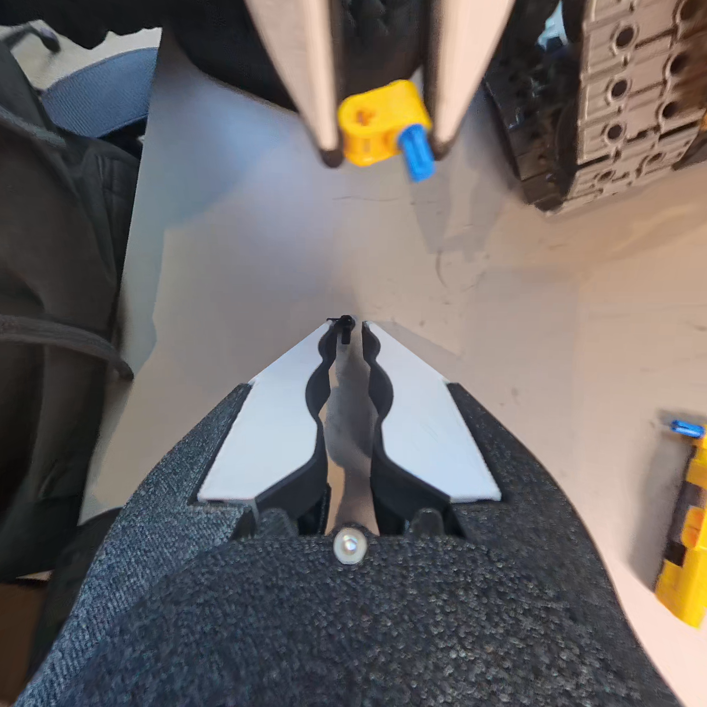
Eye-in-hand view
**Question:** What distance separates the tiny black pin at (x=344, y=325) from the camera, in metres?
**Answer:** 0.161 metres

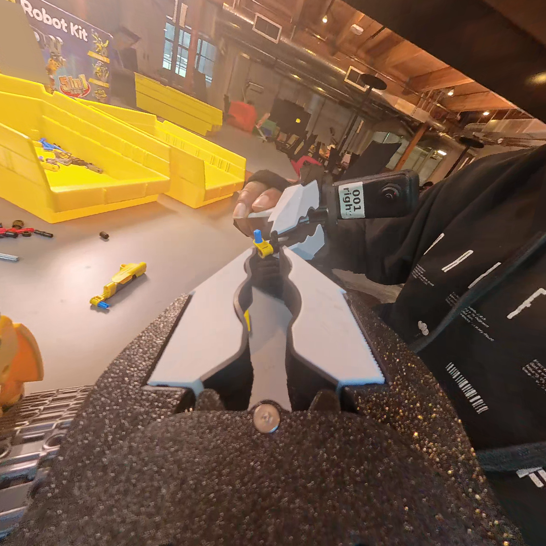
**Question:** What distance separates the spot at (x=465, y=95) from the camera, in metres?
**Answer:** 4.728 metres

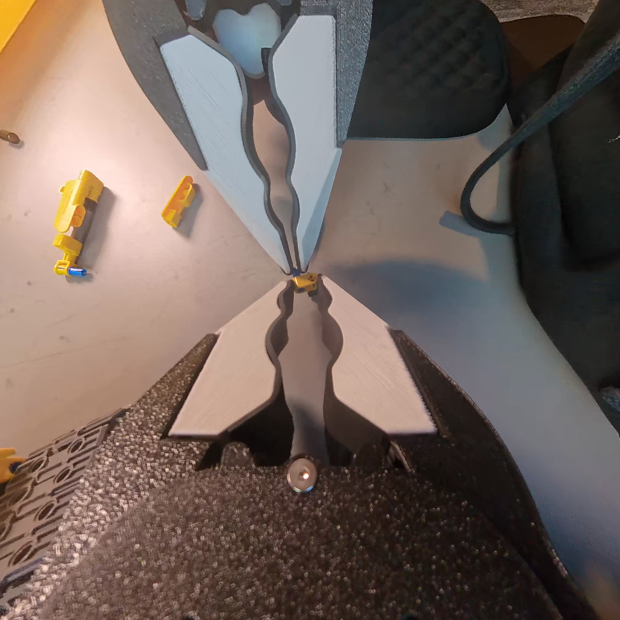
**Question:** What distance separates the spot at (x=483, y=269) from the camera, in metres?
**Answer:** 0.171 metres

